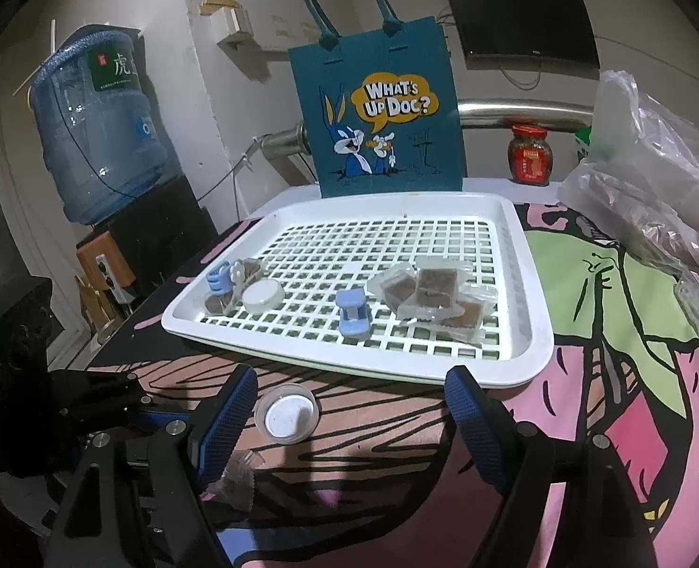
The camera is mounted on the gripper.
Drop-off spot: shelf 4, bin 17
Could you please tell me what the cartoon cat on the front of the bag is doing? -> The large cartoon character on the bag is actually a rabbit rather than a cat, and it is shown beside a smaller character under a speech bubble.
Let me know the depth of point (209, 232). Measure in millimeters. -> Roughly 597mm
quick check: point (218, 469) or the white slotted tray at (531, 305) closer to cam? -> Point (218, 469)
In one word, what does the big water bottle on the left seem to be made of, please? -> Plastic
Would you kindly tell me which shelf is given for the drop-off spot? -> The drop-off spot is on shelf 4.
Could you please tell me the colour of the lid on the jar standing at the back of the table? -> Red
